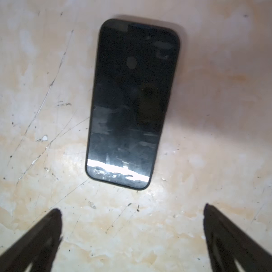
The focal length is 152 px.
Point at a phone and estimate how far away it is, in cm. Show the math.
Position in the image: (133, 103)
Edge pixels: (92, 96), (166, 111)
Apparent size = √((166 - 92)² + (111 - 96)²) = 76 px
Physical size ≈ 7.5 cm
Distance = focal length · physical size / apparent size = 152 · 7.5 / 76 = 15.0 cm
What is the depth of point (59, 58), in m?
0.155
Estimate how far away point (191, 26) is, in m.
0.139
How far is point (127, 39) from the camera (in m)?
0.137
